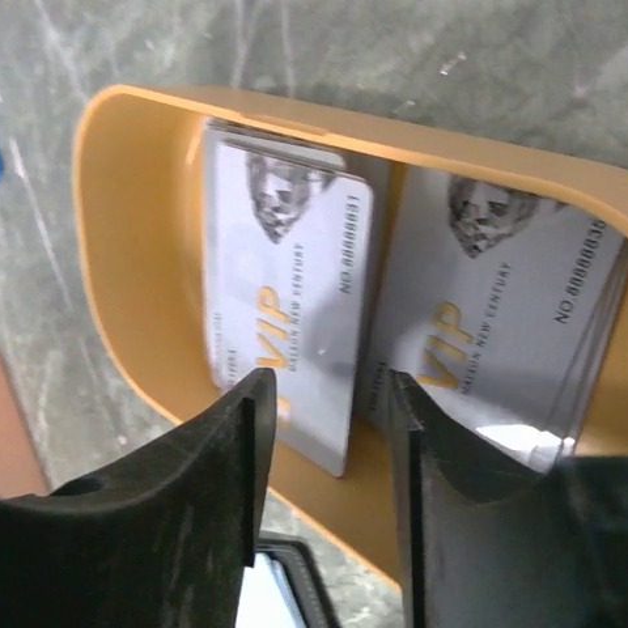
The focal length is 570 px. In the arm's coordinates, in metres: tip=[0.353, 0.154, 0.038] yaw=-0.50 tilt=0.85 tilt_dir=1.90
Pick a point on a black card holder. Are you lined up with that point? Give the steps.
Black card holder: pixel (287, 548)
Where the gripper would land if lowered straight down: (335, 380)
Gap right in the image ≈ -0.053 m
Gap up in the image ≈ -0.106 m
Image right, in the arm's axes = (cos(yaw), sin(yaw)) = (cos(-0.50), sin(-0.50)) = (0.878, -0.479)
Image up, in the arm's axes = (-sin(yaw), cos(yaw)) = (0.479, 0.878)
Move = gap right × image right + gap up × image up = -0.053 × (0.878, -0.479) + (-0.106) × (0.479, 0.878) = (-0.097, -0.068) m
Goal = tip + move = (0.353, 0.154) + (-0.097, -0.068) = (0.256, 0.086) m
Distance to move = √((-0.097)² + (-0.068)²) = 0.118 m
Lined up (within 0.02 m)? 0.118 ≥ 0.02, so no
